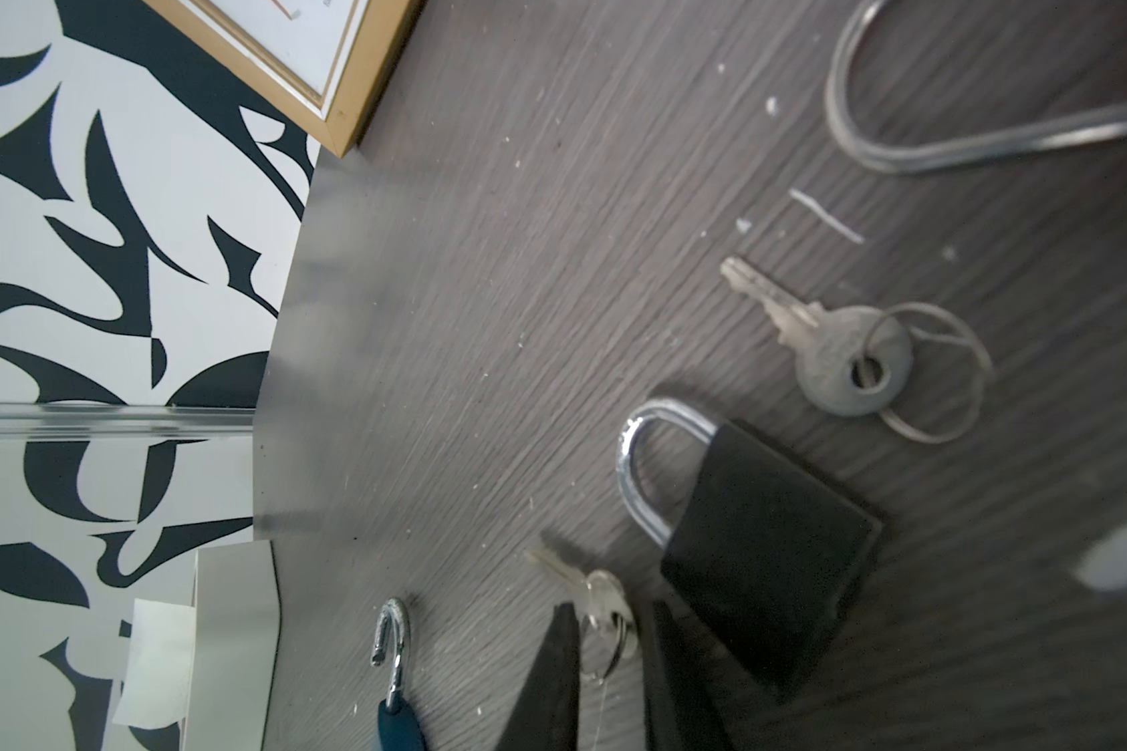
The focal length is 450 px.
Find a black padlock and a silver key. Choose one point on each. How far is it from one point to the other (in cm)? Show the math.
Black padlock: pixel (769, 548), depth ≈ 6.9 cm
Silver key: pixel (822, 334), depth ≈ 7.6 cm
Gap in the image plane ≈ 3.3 cm
Depth gap = 7.6 - 6.9 = 0.7 cm
Total distance = √(gap in the image plane² + depth gap²) = √(3.3² + 0.7²) = 3.4 cm
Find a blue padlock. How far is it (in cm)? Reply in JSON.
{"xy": [398, 740], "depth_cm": 17.6}
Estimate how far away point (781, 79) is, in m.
0.09
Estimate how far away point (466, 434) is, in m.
0.17
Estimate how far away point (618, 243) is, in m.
0.12
